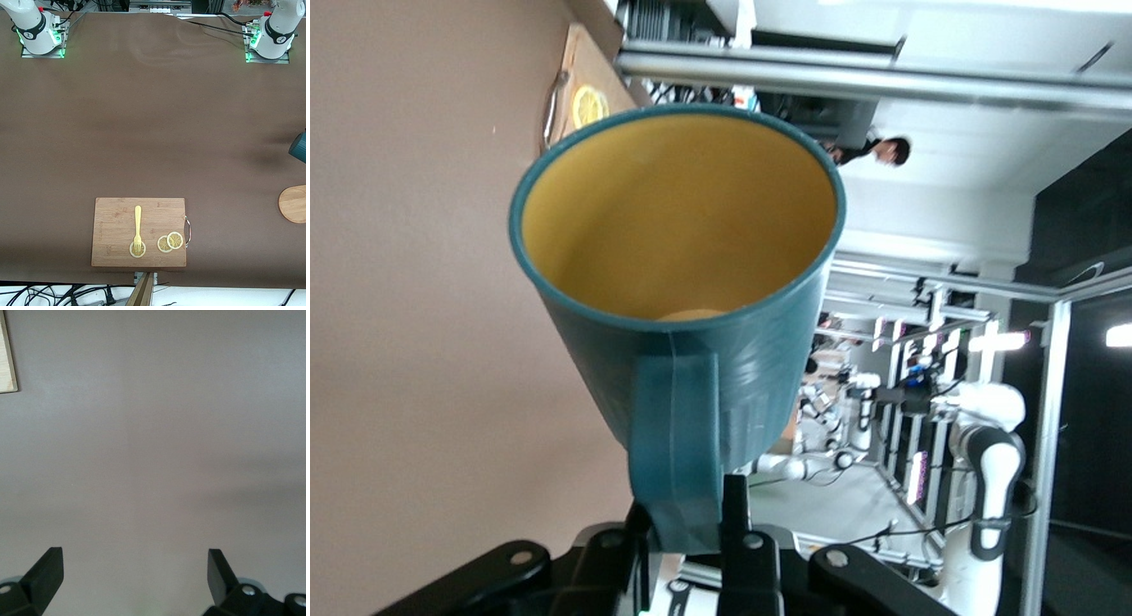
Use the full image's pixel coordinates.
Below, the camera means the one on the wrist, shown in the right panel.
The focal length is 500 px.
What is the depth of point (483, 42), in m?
0.443
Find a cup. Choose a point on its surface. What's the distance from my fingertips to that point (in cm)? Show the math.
Where the fingertips would meet: at (694, 501), depth ≈ 16.4 cm
Cup: at (684, 296), depth ≈ 19.8 cm
Ahead = object depth − fingertip depth = 19.8 − 16.4 = 3.4 cm
Right of the fingertips ≈ -0.6 cm
Down from the fingertips ≈ -6.9 cm
Straight-line distance = √(ahead² + right² + down²) = √(3.4² + (-0.6)² + (-6.9)²) = 7.7 cm
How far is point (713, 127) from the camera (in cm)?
15.0
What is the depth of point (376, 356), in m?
0.378
